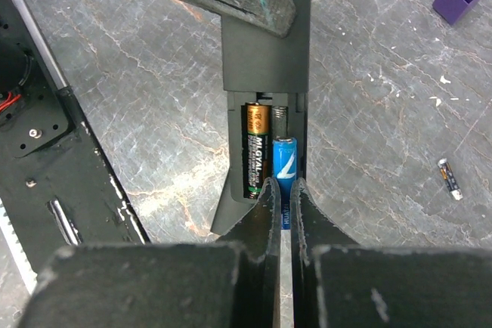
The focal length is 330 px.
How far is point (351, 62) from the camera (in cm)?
35.2
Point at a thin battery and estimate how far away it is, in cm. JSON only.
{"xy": [444, 167], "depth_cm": 32.1}
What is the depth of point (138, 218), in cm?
34.0
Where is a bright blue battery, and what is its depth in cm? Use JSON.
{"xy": [284, 144], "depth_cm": 13.7}
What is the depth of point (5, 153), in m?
0.354
